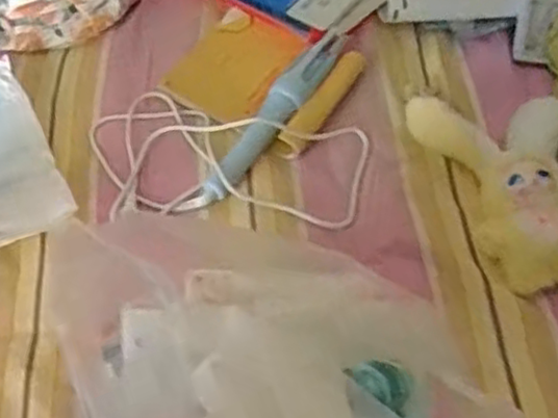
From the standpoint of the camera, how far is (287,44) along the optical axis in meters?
1.012

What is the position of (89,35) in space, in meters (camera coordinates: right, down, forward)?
(-0.273, -0.249, 1.027)

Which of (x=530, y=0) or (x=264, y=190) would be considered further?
(x=530, y=0)

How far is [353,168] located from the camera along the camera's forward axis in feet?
2.927

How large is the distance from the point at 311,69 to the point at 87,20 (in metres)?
0.339

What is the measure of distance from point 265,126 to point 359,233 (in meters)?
0.175

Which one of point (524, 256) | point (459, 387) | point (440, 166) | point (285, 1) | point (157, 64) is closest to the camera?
point (459, 387)

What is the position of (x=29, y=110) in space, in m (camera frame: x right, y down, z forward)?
(-0.319, -0.126, 0.910)

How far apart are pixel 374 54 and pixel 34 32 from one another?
0.483m

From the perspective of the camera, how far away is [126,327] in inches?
23.87

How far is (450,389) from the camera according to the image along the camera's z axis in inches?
20.78

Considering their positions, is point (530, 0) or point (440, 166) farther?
point (530, 0)

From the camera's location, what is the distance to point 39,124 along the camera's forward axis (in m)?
0.911

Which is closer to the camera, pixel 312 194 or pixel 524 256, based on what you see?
pixel 524 256

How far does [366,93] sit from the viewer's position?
95.4 cm

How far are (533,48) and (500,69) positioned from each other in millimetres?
57

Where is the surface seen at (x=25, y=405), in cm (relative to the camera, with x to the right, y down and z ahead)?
(-25.8, 20.0, 72.4)

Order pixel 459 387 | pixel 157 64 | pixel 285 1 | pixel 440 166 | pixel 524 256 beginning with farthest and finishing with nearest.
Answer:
pixel 285 1, pixel 157 64, pixel 440 166, pixel 524 256, pixel 459 387

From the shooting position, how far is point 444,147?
0.880 meters

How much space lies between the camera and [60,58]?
3.246 feet

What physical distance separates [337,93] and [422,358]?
43.4 cm

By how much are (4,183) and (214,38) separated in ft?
1.145

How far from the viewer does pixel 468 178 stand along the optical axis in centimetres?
85.0
